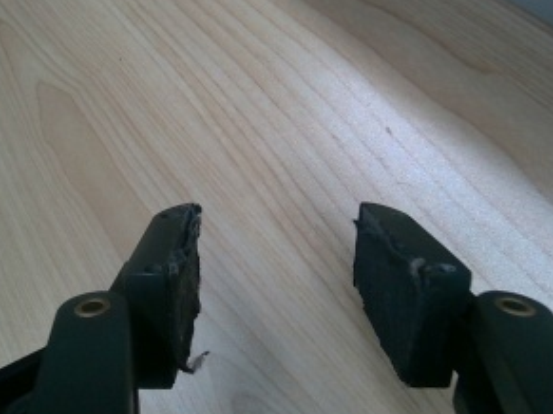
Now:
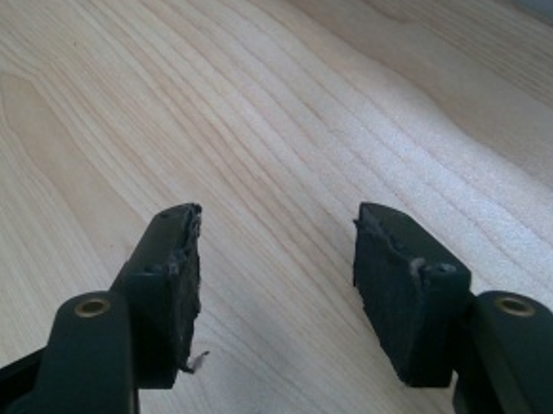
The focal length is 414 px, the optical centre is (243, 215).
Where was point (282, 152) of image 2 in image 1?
[342, 200]
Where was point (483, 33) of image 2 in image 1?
out of view
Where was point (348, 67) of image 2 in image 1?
[420, 115]
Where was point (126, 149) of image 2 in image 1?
[171, 177]
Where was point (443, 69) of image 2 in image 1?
[526, 128]
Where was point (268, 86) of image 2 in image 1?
[330, 126]
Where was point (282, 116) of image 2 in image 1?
[344, 161]
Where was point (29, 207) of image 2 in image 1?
[63, 229]
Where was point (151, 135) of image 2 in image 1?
[198, 166]
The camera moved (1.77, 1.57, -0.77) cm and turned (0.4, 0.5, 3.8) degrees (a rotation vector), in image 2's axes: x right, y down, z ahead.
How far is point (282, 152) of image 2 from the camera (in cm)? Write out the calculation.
In image 1: (342, 200)
Lens distortion: small
Without the rotation = (342, 200) rotated by (-0.4, -0.5, -3.8) degrees = (337, 197)
Parallax in x = 337 − 282 = 55 px
Pixels from centre = 337 − 243 = 94 px
Depth = (focal length × move right − pixels from centre × move ahead) ÷ parallax = (414 × 1.77 − 94 × (-0.77)) ÷ 55 = (732.78 − (-72.38)) ÷ 55 = 805.16 ÷ 55 = 14.6 cm
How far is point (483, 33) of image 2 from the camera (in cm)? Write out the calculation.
In image 1: out of view, so can't triangulate
Depth by eye ≈ 12.7 cm
